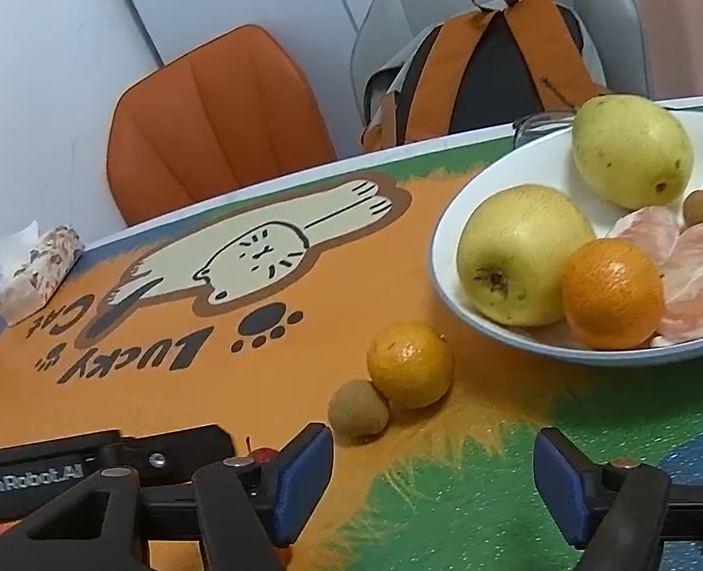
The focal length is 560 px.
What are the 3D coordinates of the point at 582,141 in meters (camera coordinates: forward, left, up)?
(0.282, -0.124, 0.080)

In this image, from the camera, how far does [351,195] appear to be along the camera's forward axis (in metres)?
0.48

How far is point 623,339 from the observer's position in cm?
17.9

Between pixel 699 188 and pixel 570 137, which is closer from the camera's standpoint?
pixel 699 188

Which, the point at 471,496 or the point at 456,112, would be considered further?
the point at 456,112

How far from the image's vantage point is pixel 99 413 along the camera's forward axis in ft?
1.24

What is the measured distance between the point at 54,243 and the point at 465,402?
64.9cm

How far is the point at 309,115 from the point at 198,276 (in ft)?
2.15

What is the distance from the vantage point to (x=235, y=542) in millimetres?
71

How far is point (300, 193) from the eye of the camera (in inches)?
21.19

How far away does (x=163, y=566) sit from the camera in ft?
0.70

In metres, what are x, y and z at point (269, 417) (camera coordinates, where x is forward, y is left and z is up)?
(0.294, 0.045, -0.070)

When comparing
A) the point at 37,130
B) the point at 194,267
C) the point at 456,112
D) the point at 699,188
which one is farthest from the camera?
the point at 37,130

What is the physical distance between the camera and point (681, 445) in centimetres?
17.6

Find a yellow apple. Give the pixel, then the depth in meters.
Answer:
(524, 254), 0.205 meters

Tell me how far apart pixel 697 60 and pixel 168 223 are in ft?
4.44

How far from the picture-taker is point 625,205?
0.27 meters

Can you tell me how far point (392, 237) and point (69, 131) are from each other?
0.95 meters

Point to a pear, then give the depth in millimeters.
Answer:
[631, 152], 253 millimeters
